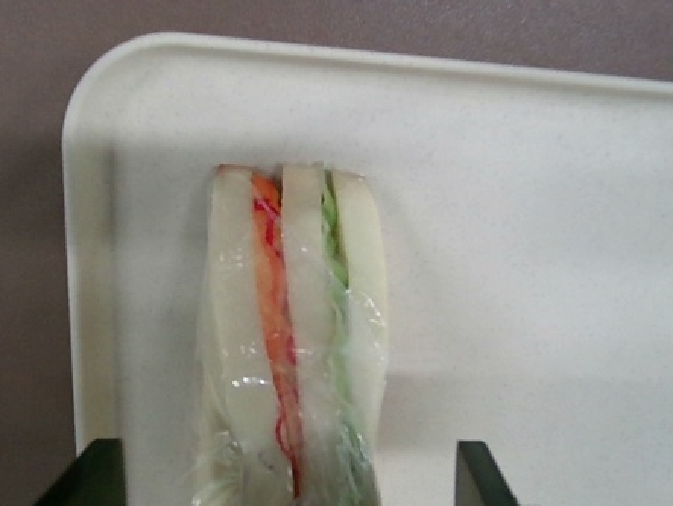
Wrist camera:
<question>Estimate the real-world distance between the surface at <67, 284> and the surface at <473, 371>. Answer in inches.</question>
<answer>5.6 inches</answer>
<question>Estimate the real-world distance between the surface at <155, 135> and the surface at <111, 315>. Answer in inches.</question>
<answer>2.5 inches</answer>
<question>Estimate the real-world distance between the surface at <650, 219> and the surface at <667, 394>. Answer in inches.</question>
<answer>2.6 inches</answer>
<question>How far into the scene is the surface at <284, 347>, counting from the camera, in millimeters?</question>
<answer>153 millimeters</answer>
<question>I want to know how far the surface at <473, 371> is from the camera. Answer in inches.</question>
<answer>8.2 inches</answer>
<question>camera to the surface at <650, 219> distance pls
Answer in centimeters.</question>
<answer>19.3 centimeters</answer>
